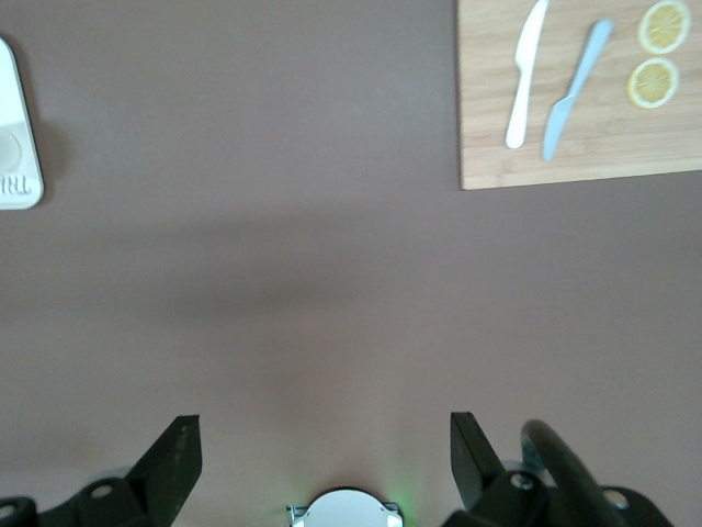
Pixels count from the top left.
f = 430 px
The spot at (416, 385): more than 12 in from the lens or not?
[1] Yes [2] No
[1] Yes
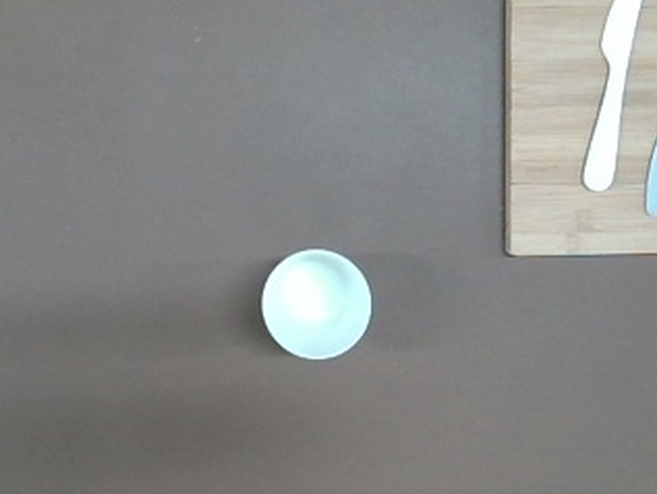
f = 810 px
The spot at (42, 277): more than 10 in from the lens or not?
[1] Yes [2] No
[1] Yes
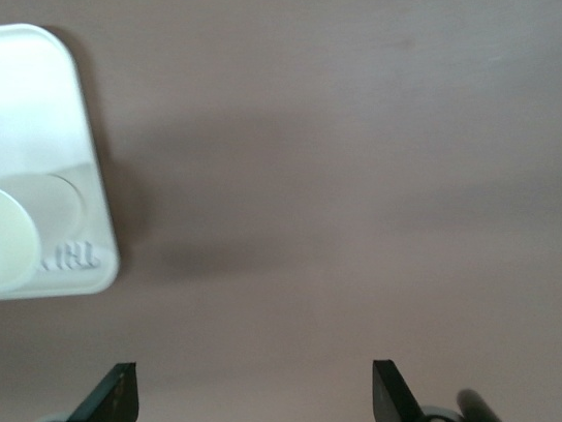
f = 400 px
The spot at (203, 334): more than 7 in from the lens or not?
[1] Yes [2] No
[1] Yes
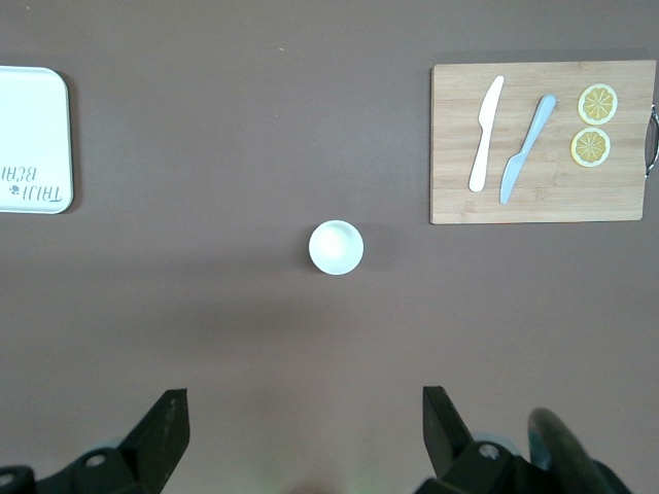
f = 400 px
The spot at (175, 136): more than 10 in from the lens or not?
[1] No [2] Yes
[2] Yes
